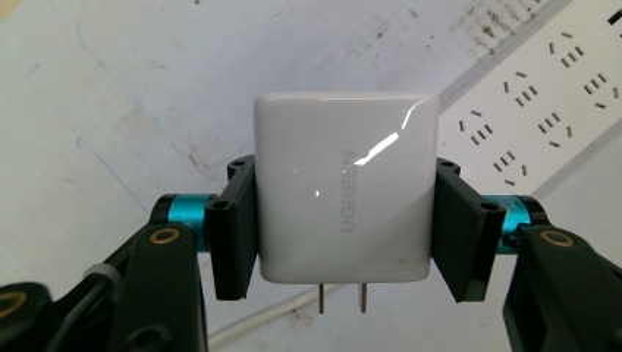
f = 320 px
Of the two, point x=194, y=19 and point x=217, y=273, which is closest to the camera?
point x=217, y=273
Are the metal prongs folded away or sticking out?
sticking out
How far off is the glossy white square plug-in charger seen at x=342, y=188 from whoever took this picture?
approx. 88mm
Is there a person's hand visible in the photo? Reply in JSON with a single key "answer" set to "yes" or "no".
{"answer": "no"}
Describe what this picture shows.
A black gripper with blue-green joints holds a glossy white UGREEN plug-in charger above a scuffed white surface, with a white cable and a strip of dark markings in the background.
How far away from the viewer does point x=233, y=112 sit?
approx. 255mm
